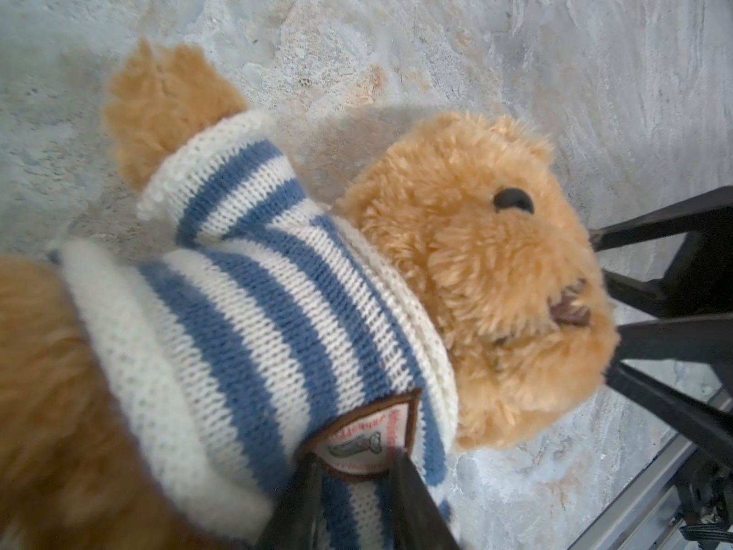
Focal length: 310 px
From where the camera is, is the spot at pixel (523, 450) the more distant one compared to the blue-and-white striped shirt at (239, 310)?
Yes.
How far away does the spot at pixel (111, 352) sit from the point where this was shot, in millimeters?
Its depth is about 59 mm.
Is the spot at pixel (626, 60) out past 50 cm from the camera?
No.
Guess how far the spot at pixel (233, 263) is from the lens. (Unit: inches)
The camera is 3.2 in from the spot at pixel (233, 263).
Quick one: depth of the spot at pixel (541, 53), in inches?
Maybe 10.1 in.
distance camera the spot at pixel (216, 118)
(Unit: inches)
Looks like 3.7 in.
